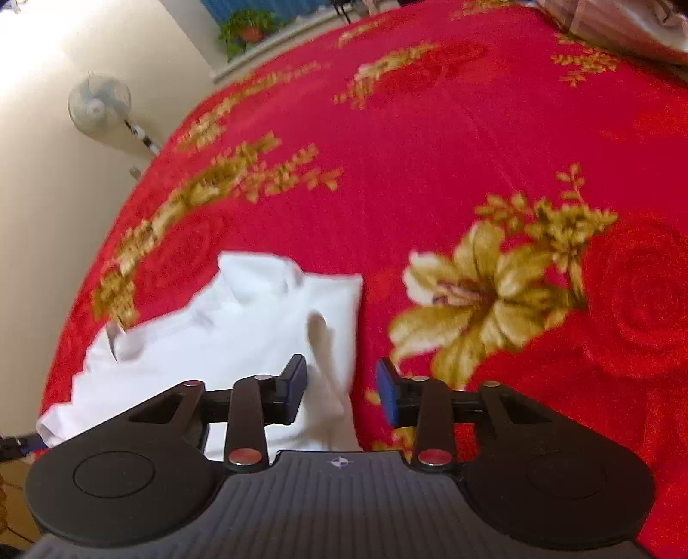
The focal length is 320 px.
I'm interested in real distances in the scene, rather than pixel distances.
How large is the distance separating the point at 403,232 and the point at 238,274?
150 millimetres

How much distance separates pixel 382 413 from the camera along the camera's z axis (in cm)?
19.9

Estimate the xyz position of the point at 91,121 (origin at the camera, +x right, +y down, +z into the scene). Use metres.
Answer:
(-1.514, -1.017, 1.319)

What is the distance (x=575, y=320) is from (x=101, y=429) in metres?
0.245

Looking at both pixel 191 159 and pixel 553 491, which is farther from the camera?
pixel 191 159

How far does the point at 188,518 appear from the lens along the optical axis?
0.124 ft

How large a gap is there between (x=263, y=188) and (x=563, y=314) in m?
0.403

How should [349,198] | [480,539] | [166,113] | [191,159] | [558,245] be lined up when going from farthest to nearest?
[166,113] → [191,159] → [349,198] → [558,245] → [480,539]

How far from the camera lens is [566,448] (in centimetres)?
5.1

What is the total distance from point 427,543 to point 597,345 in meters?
0.196

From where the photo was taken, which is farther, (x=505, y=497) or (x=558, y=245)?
(x=558, y=245)

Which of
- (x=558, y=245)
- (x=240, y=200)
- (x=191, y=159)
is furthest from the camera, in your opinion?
(x=191, y=159)

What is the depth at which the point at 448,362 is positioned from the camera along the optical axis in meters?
0.201

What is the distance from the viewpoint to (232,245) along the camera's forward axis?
0.389 meters

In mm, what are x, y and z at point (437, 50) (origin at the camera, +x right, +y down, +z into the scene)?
(207, -504, 525)

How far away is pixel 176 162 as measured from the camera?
800 mm

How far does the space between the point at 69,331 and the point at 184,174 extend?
472 mm

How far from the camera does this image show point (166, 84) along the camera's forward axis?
1533 mm

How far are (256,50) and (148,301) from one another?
1841 millimetres

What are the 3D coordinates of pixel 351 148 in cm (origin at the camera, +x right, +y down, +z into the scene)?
(1.5, -18.6, 40.1)

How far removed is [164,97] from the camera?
5.223 feet

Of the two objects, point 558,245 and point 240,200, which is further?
point 240,200

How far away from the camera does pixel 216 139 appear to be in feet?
2.410
